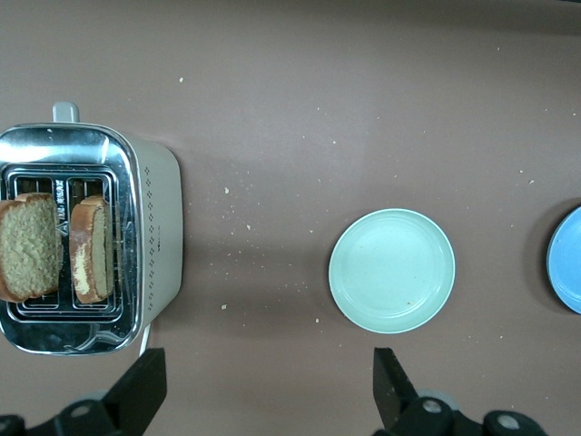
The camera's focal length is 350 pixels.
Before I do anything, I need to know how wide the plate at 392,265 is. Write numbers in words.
twenty centimetres
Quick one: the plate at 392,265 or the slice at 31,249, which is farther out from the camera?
the plate
